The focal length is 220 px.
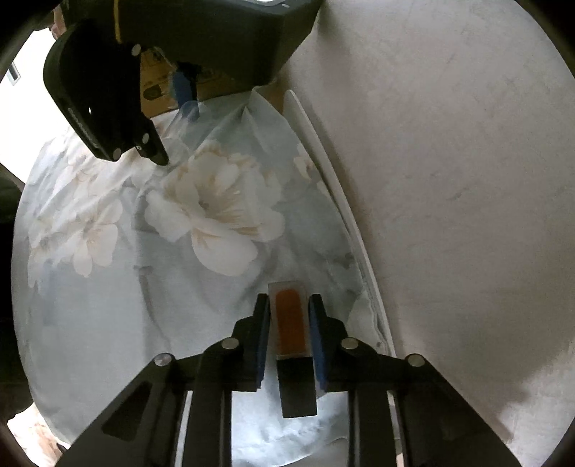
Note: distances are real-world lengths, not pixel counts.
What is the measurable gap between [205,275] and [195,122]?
14.6 cm

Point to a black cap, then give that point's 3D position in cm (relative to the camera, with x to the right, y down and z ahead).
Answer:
[297, 388], at (0.5, 7.3, 9.3)

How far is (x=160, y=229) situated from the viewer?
136mm

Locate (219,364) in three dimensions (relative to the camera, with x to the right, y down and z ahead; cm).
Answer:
(-2.2, 4.0, 6.3)

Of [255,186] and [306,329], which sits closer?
[306,329]

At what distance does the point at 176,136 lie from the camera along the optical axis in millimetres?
165

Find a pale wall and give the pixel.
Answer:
(449, 180)

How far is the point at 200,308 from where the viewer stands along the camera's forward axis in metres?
0.12

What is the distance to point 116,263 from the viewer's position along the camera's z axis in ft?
0.42

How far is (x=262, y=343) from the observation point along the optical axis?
0.08 meters

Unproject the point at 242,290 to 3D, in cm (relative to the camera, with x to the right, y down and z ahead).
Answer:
(-2.6, 2.7, 12.4)

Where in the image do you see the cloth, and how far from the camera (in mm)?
(144, 287), 124 mm

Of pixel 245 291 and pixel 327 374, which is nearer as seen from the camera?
pixel 327 374

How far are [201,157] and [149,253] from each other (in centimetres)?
8.2

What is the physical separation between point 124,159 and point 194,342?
17.3 centimetres

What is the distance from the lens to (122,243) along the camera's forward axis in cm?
13.4

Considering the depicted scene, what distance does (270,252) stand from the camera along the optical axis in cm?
13.2

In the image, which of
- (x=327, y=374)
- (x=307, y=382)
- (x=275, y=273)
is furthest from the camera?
(x=275, y=273)

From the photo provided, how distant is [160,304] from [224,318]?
4.6cm

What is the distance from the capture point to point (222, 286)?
0.411 ft
